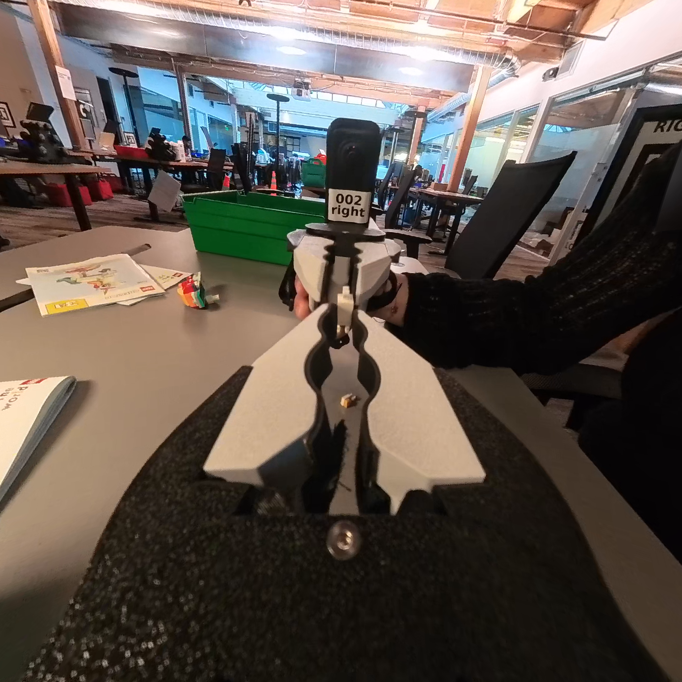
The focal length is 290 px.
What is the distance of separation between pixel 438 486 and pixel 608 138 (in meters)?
5.940

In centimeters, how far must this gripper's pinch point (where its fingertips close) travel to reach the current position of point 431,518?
11.2

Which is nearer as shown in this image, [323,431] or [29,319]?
[323,431]

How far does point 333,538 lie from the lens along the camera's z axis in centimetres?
5.1

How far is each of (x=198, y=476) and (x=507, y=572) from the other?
6.1 centimetres

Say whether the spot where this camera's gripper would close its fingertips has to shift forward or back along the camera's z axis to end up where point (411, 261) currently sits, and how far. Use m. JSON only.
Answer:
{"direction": "forward", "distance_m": 0.560}

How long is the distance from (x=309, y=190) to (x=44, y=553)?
4254 mm

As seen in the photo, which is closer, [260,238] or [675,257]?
[675,257]

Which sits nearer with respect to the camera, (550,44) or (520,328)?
(520,328)

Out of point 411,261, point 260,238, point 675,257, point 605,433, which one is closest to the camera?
point 675,257

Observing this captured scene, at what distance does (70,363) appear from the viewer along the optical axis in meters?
0.259

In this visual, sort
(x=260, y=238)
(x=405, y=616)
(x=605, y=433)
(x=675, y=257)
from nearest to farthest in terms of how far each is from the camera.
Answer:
(x=405, y=616) < (x=675, y=257) < (x=605, y=433) < (x=260, y=238)

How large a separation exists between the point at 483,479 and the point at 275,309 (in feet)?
1.190

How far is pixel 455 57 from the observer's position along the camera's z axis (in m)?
4.369

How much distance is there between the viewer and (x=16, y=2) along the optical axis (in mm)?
4222

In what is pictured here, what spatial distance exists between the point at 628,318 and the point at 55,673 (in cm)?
41.8

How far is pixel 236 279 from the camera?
18.77 inches

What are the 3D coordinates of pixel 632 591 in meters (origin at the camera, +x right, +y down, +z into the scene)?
(0.157, 0.135, 0.154)

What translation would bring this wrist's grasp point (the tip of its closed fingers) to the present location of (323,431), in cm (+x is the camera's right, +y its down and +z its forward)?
(-1.4, 8.5, 7.0)

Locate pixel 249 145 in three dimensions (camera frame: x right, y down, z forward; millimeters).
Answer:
(-1500, -3202, 4694)

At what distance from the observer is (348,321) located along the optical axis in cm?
14.6

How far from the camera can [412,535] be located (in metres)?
0.050

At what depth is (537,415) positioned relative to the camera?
268 mm

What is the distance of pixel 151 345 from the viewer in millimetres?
296

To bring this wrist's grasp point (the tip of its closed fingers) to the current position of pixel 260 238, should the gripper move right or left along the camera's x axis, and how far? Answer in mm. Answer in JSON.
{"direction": "left", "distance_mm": 153}

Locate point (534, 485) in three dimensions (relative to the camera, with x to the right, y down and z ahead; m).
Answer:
(0.042, 0.031, 0.062)

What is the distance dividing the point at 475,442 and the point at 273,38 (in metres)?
6.765
